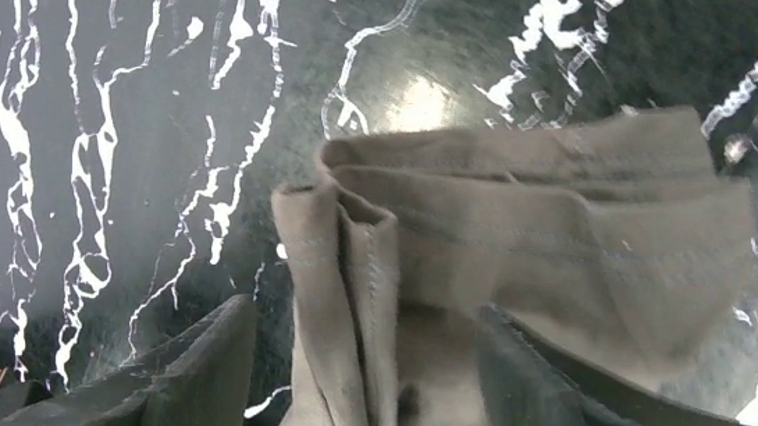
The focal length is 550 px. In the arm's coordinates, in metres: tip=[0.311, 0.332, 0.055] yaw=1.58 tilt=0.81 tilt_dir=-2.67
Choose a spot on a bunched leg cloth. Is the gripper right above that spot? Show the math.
Bunched leg cloth: at (529, 237)
Where the gripper would land: (360, 313)
Error right in the picture: about 0.040 m
Error up in the picture: about 0.020 m
Picture right, in the arm's axes = (cos(yaw), sin(yaw)) = (cos(1.58), sin(1.58)) = (-0.009, 1.000)
Picture up, in the arm's axes = (-sin(yaw), cos(yaw)) = (-1.000, -0.009)
Move = error right * picture right + error up * picture up = 0.040 * (-0.009, 1.000) + 0.020 * (-1.000, -0.009) = (-0.020, 0.040) m
Target = tip + move = (0.311, 0.332) + (-0.020, 0.040) = (0.291, 0.372) m
Length of the move = sqrt((-0.020)^2 + 0.040^2) = 0.045 m
Lined up (within 0.02 m)? 0.045 >= 0.02, so no
